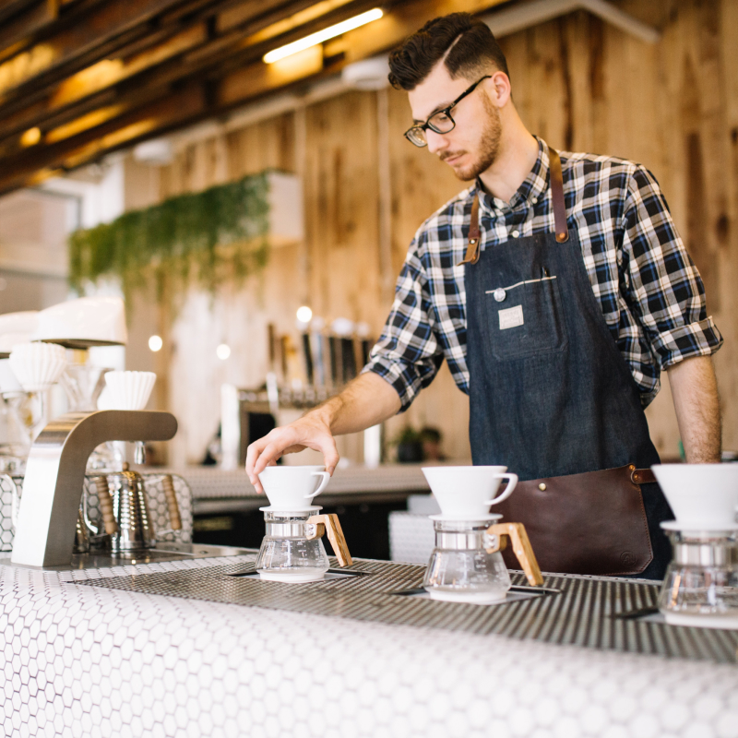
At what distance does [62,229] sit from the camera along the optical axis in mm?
7562

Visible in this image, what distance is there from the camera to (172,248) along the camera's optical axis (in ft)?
20.8

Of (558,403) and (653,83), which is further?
(653,83)

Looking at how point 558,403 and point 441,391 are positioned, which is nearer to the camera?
point 558,403

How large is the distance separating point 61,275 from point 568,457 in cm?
675

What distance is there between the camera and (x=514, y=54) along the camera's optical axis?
4.90 m

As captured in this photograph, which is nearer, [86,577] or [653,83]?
[86,577]

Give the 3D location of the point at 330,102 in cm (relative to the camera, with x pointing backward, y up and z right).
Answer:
(-600, 196, -28)

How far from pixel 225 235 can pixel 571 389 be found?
4.76 meters

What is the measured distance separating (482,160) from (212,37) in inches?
97.3

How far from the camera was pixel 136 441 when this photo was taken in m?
1.38

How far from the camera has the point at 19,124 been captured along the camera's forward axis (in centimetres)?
473

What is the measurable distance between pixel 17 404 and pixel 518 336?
1012mm

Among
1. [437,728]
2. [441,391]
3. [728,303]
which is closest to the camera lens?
[437,728]

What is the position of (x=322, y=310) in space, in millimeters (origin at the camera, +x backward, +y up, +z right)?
(-5977, 429, -341)

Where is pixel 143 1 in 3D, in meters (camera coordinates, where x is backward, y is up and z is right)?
(-3.30, 1.49, -0.91)

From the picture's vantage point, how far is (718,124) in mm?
4047

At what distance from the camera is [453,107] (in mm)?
1629

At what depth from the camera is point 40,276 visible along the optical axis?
7262 millimetres

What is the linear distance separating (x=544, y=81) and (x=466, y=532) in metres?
4.46

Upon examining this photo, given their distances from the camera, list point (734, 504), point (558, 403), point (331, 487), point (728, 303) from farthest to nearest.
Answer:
point (728, 303) > point (331, 487) > point (558, 403) > point (734, 504)

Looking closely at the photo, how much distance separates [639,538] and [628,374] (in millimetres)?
310

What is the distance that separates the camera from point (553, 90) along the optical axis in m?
4.74
